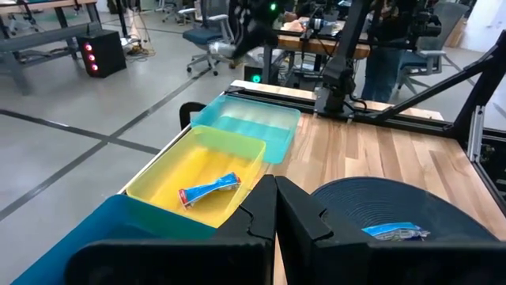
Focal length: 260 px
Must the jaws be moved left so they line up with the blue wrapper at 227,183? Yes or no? Yes.
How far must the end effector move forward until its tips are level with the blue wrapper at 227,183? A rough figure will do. 381 millimetres more.
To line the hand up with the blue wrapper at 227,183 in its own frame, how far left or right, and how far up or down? You'd move 69 millimetres left and 204 millimetres down.
